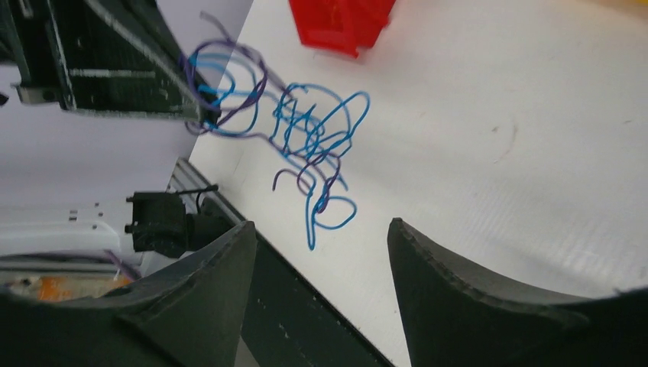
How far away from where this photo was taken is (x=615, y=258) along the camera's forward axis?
0.704 feet

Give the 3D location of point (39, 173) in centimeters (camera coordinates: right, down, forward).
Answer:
(-56.9, -1.7, 65.8)

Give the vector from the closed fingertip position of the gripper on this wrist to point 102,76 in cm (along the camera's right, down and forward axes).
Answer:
(-12.3, -7.7, 3.6)

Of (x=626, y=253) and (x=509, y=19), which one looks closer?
(x=626, y=253)

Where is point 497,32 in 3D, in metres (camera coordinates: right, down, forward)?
(0.166, -0.141, 0.307)

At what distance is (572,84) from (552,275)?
149 mm

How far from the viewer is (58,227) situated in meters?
0.412

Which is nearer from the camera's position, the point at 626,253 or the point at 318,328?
the point at 626,253

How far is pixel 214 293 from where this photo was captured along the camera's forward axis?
9.2 centimetres

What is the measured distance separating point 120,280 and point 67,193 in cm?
24.4

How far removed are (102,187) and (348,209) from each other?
630 mm

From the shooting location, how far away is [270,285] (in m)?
0.449

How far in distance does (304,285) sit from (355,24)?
321 millimetres

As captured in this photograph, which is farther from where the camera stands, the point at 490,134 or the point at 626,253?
the point at 490,134

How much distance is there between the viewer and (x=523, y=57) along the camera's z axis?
0.936 ft

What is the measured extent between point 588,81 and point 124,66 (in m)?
0.320

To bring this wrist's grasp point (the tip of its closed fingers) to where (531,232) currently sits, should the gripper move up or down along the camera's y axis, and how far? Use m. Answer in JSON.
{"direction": "down", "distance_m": 0.022}

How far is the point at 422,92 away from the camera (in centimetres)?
35.0

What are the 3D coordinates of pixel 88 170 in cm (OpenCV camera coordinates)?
(-50.2, -2.5, 70.2)

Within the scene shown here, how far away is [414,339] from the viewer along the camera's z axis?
10.7 cm

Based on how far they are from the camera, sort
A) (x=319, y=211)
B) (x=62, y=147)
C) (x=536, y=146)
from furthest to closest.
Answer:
(x=62, y=147)
(x=319, y=211)
(x=536, y=146)

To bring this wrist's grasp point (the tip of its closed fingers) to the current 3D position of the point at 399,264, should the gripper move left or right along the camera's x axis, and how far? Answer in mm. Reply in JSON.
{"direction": "right", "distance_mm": 31}

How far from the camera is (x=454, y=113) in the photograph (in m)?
0.319

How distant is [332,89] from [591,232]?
33.0 centimetres

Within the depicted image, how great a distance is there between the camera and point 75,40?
17.7cm

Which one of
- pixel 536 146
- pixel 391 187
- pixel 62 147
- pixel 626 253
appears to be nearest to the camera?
pixel 626 253

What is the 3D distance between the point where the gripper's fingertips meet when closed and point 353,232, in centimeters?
22.8
